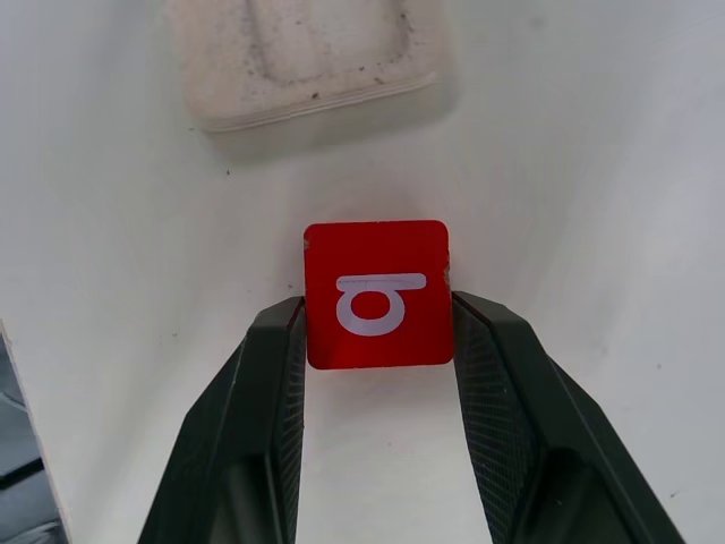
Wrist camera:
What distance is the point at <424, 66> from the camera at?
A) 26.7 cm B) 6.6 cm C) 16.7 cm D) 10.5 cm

D

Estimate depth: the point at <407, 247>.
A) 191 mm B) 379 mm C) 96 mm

C

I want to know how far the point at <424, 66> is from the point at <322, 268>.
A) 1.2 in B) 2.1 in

B

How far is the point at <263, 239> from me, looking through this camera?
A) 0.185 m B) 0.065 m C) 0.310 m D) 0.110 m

D

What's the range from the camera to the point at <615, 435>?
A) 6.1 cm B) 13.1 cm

A

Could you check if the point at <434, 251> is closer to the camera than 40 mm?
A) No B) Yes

A

